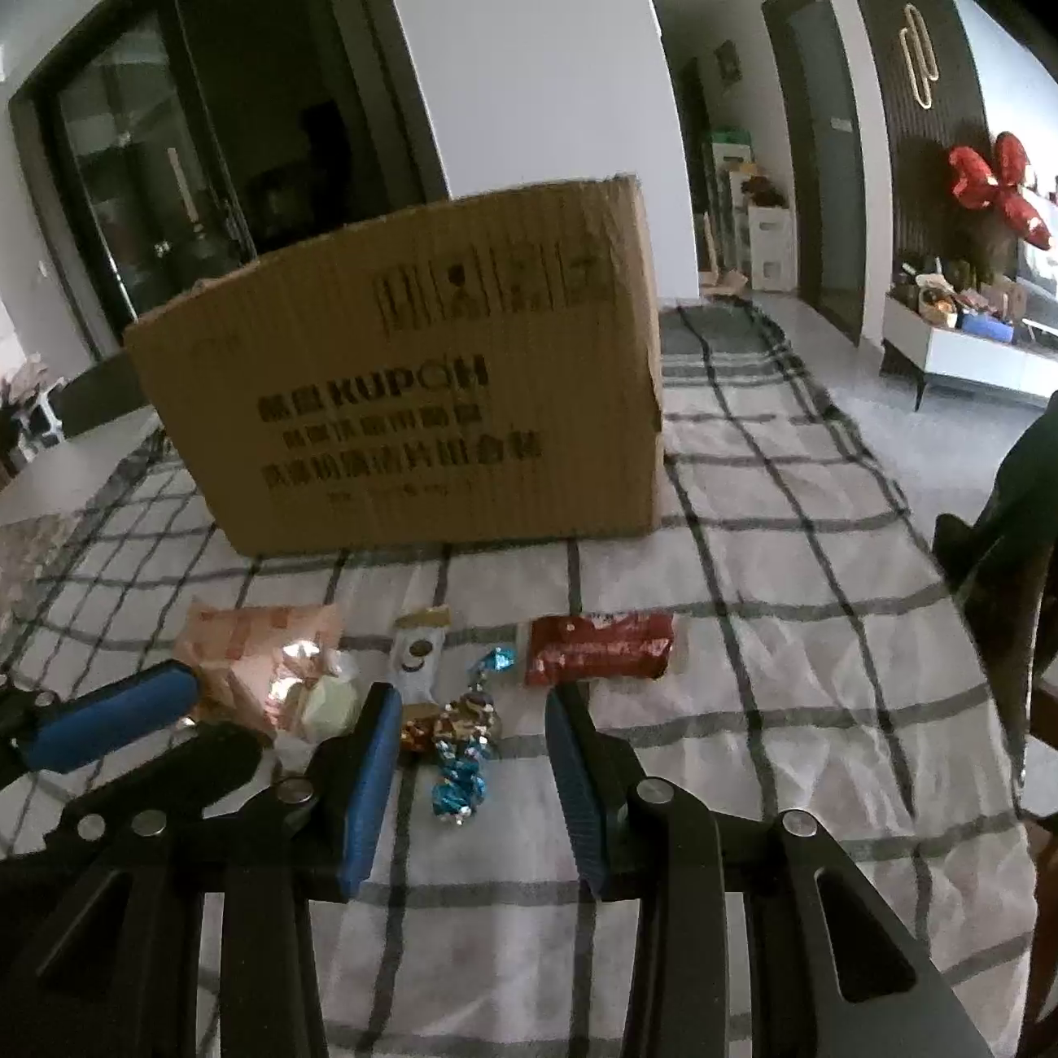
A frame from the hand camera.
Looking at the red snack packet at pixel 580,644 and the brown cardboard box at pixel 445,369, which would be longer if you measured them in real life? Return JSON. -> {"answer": "brown cardboard box"}
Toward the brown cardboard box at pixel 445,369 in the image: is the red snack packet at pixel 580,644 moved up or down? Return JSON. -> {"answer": "up"}
